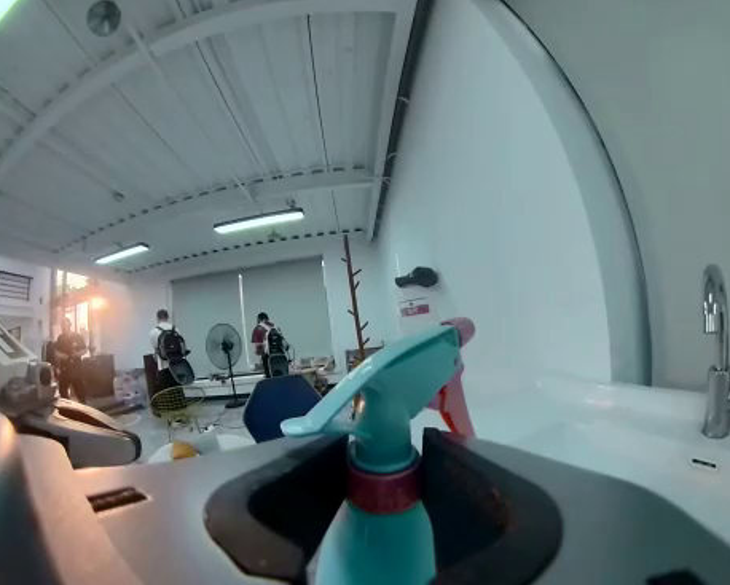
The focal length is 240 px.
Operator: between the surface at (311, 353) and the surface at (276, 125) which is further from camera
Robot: surface at (311, 353)
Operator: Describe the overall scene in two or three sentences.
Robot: A teal spray bottle sits between dark gripper jaws in the foreground, next to a white sink with a metal tap. Behind it is a bright, white room with a beamed ceiling and long lights. A few people stand in the background near a large fan, chairs and covered windows.
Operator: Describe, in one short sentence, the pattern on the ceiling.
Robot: The white ceiling has long parallel lines crossed by thick beams.
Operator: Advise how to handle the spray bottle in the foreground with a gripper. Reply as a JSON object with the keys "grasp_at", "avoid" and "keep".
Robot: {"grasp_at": "the neck or body below the spray head", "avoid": "squeezing the trigger", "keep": "upright"}
